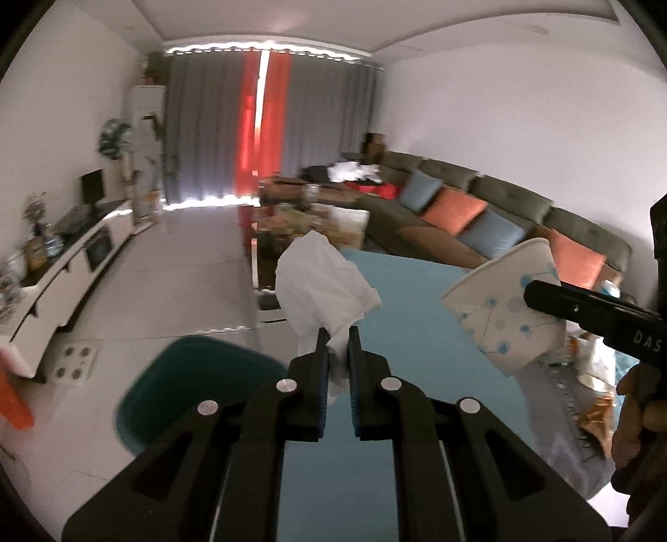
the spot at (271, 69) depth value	2.66m
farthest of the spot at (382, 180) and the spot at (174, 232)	the spot at (382, 180)
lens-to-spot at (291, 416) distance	0.07m
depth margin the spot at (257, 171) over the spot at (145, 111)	1.42m
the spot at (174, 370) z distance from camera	0.28m
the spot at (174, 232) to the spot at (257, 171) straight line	1.57m
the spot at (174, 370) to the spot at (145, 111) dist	3.35m
